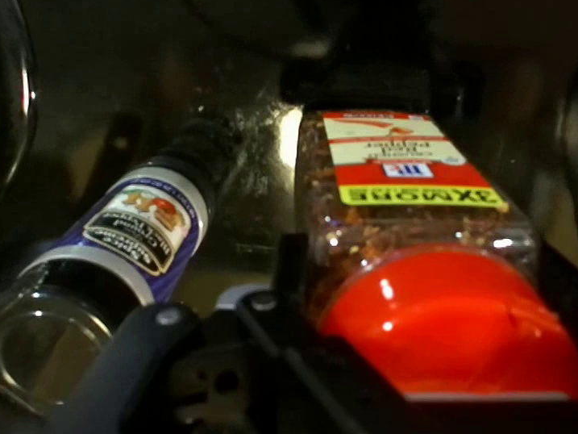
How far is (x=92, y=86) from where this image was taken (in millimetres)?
257

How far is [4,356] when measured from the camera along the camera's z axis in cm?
17.4

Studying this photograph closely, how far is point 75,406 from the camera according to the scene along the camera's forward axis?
0.305 ft

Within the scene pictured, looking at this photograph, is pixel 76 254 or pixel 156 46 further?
pixel 156 46

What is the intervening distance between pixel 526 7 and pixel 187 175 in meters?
0.16

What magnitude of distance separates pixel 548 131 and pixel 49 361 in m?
0.21

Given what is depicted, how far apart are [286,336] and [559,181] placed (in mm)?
197

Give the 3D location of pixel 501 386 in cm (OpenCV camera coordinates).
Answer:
(4.1, 3.3, 11.3)

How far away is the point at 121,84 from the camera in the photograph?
25.6 cm

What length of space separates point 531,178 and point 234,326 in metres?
0.19

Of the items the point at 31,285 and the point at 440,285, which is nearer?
the point at 440,285

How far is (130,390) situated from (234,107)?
0.579 ft

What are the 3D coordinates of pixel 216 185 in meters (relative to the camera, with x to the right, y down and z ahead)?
(-0.033, -0.014, 0.271)

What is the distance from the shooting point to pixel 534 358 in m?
0.11

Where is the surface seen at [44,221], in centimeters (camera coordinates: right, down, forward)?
(-11.6, 0.2, 28.5)

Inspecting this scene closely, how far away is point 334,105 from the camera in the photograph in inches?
9.93

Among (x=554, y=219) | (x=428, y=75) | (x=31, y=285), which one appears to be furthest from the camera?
(x=554, y=219)

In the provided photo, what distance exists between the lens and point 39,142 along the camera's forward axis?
0.27 m

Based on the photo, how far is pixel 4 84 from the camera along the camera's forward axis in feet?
0.82

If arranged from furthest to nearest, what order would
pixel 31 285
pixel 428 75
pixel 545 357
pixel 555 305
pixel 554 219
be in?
pixel 554 219
pixel 428 75
pixel 31 285
pixel 555 305
pixel 545 357

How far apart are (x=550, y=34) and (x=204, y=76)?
142mm

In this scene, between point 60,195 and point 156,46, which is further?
point 60,195

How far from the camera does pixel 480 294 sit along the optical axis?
118mm
